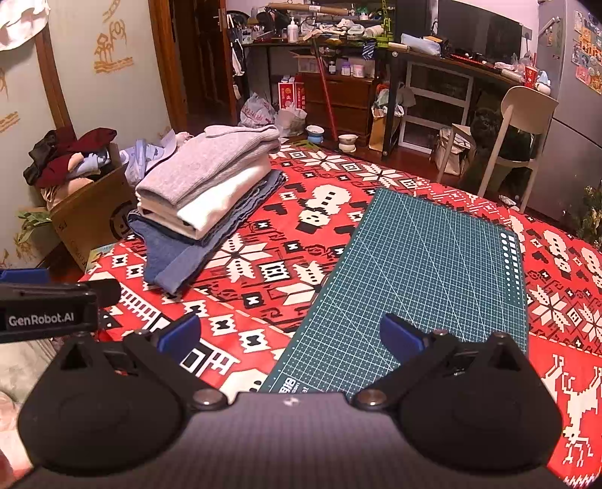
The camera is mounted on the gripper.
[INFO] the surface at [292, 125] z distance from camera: 183.2 cm.
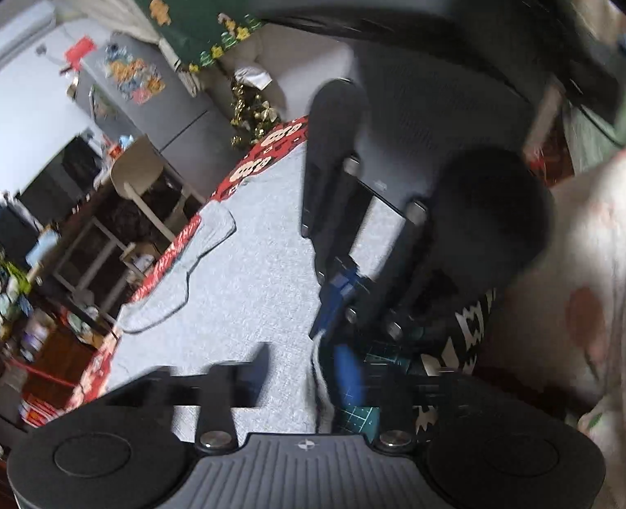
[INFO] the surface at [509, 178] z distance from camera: 7.3 cm.
